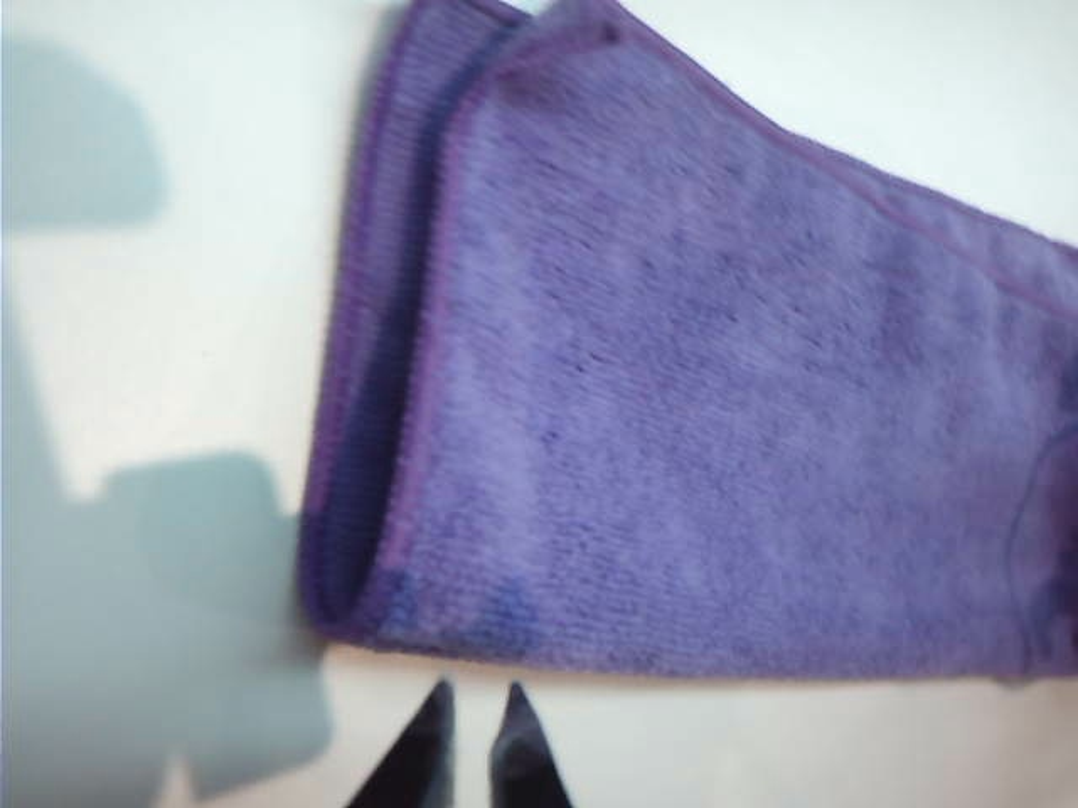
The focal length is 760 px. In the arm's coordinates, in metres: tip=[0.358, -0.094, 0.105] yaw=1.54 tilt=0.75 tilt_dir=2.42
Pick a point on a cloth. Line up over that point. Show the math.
Cloth: pixel (708, 388)
Going straight down, the gripper lands at: (358, 624)
Gap right in the image ≈ 0.090 m
Gap up in the image ≈ 0.049 m
Image right, in the arm's axes = (cos(yaw), sin(yaw)) = (cos(1.54), sin(1.54)) = (0.031, 1.000)
Image up, in the arm's axes = (-sin(yaw), cos(yaw)) = (-1.000, 0.031)
Move = gap right × image right + gap up × image up = 0.090 × (0.031, 1.000) + 0.049 × (-1.000, 0.031) = (-0.046, 0.092) m
New position = tip + move = (0.358, -0.094) + (-0.046, 0.092) = (0.312, -0.002) m
Distance to move = √((-0.046)² + 0.092²) = 0.103 m
Lined up before moving (within 0.02 m)? 0.103 ≥ 0.02, so no
